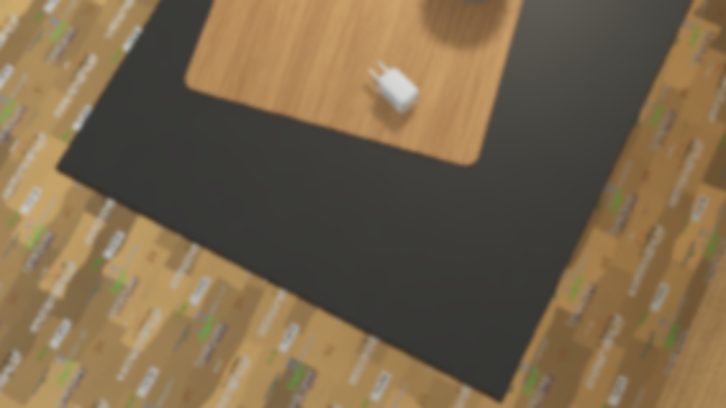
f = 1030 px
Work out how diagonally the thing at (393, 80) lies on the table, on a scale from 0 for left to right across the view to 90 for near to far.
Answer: 47°
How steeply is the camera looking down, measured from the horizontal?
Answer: 75°
